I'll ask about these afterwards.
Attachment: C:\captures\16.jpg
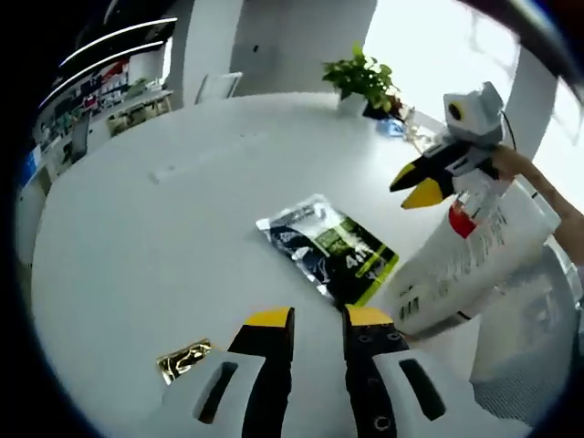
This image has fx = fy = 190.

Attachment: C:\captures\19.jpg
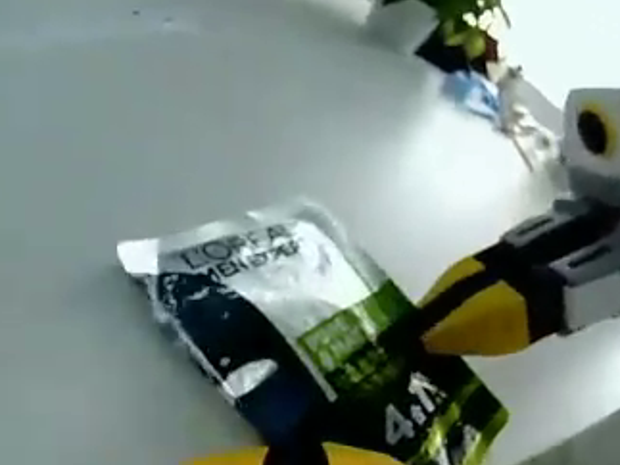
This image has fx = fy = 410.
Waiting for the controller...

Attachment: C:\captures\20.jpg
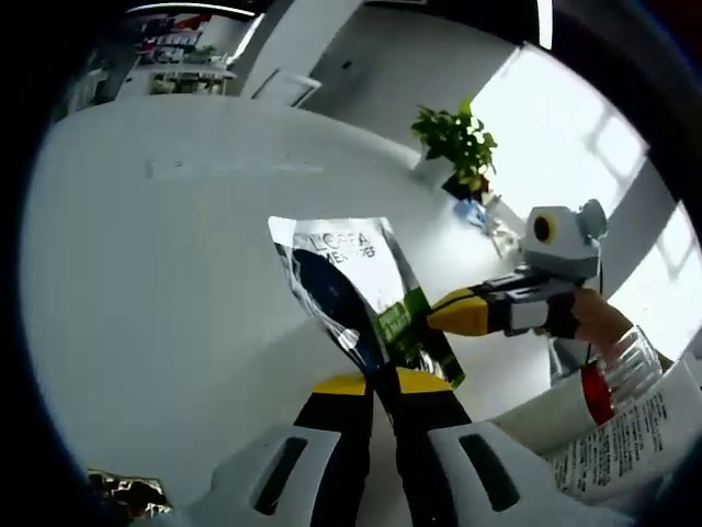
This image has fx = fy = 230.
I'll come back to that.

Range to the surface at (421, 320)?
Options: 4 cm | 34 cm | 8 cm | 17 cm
17 cm
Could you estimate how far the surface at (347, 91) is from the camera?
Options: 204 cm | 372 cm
204 cm
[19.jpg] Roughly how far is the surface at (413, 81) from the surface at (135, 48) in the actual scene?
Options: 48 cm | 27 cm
48 cm
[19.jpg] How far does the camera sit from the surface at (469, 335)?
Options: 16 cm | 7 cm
16 cm
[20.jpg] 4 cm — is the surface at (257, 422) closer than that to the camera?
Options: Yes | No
No
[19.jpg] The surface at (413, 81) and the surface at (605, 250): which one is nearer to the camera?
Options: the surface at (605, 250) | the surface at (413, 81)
the surface at (605, 250)
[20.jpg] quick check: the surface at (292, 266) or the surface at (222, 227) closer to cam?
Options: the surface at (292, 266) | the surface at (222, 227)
the surface at (292, 266)
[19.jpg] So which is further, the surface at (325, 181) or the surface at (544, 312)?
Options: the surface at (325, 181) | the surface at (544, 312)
the surface at (325, 181)
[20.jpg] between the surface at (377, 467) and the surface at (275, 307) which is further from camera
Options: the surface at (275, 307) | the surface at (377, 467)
the surface at (275, 307)
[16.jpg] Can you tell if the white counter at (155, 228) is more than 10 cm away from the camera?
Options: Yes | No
Yes
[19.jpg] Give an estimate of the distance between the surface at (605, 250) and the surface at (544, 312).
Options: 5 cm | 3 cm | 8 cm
5 cm
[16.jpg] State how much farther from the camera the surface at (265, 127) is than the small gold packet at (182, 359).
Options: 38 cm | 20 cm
38 cm
